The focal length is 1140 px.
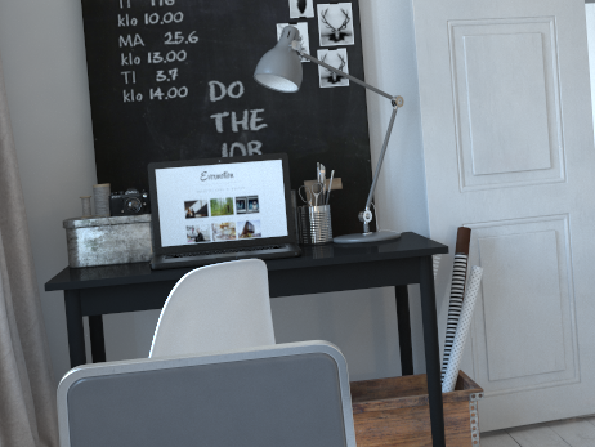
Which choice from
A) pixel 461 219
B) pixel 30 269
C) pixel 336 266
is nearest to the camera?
pixel 336 266

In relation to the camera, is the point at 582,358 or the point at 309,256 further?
the point at 582,358

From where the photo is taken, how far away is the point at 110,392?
1.71 metres

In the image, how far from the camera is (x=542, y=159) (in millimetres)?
4058

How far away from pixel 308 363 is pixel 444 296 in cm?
233

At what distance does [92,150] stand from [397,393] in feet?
4.42

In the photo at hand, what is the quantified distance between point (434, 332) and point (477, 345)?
0.66 meters

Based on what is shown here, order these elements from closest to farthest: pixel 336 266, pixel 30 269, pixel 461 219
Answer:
pixel 336 266 < pixel 30 269 < pixel 461 219

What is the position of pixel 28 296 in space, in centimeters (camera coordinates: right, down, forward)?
(-84, 23, 374)

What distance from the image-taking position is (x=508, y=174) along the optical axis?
4040 millimetres

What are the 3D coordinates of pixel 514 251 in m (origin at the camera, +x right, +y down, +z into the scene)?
(0.78, 0.10, 4.05)

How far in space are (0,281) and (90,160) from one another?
796mm

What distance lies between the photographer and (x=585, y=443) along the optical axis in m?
3.85

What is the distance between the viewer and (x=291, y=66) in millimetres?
3547

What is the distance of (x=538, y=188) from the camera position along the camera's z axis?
13.3 ft

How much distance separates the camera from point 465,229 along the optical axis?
393 centimetres

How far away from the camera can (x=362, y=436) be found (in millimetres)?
3567

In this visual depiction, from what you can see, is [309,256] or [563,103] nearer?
[309,256]

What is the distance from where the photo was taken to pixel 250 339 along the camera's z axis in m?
2.92

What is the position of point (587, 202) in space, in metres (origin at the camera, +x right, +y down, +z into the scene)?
(1.06, -0.07, 4.11)

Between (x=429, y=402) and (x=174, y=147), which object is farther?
(x=174, y=147)

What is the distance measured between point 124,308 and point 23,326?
53 centimetres

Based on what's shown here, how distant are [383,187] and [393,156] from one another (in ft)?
0.39
